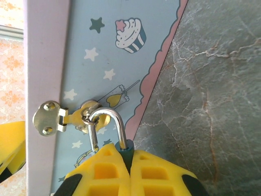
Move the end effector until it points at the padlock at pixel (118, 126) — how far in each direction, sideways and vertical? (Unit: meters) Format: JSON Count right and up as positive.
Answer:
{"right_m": -0.008, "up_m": 0.017}
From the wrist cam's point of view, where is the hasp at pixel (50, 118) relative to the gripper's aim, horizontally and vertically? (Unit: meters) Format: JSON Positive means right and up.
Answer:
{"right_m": -0.047, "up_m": 0.022}
